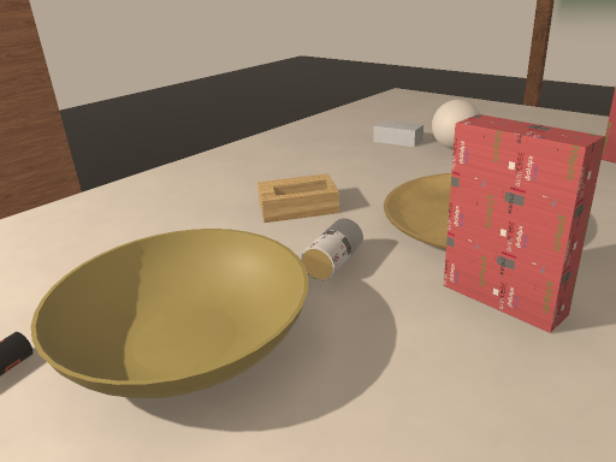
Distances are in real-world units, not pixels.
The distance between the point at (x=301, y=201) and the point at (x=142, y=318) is 21.8 centimetres.
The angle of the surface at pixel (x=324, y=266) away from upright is 0 degrees.
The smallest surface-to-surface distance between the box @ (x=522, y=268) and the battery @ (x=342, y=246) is 8.5 centimetres.
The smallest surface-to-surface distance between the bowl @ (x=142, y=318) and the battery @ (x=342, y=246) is 3.2 centimetres.
